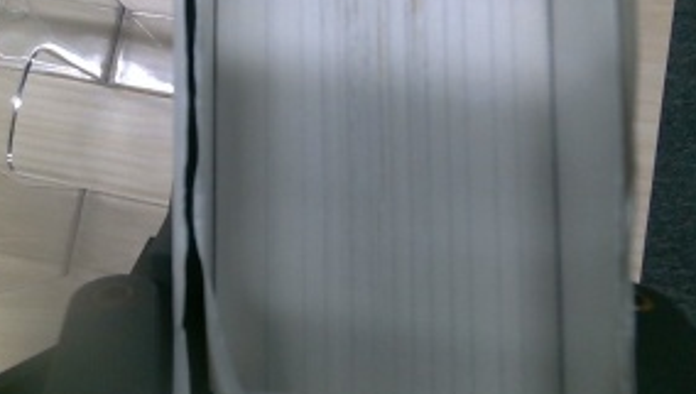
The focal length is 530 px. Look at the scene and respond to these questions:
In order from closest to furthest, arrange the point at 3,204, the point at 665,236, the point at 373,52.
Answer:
the point at 373,52 < the point at 3,204 < the point at 665,236

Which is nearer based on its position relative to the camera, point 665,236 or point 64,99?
point 64,99

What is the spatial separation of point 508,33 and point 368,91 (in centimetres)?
1.8

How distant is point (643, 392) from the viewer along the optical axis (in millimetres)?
63

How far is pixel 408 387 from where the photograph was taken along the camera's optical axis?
0.221 feet

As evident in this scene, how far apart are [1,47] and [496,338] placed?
0.29 m

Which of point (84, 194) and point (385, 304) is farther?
point (84, 194)

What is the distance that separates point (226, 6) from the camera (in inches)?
2.54

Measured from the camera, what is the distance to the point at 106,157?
0.863 feet

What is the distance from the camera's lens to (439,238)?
67 mm

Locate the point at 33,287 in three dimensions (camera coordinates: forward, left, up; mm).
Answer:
(260, 164, -47)

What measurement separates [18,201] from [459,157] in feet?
0.88

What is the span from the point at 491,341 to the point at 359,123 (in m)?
0.03

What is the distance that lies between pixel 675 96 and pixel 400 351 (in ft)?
3.68

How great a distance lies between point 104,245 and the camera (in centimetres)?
26.3

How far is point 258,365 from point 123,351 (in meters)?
0.02

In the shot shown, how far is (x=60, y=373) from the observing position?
5.9cm

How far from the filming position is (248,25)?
0.07 meters

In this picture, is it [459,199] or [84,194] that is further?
[84,194]

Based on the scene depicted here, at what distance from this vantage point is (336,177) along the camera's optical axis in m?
0.07

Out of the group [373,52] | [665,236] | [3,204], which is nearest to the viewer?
[373,52]

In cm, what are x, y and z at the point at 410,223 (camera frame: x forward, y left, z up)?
(6.7, -0.7, -0.3)

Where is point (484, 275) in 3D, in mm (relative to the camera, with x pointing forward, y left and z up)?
(67, -16, -9)
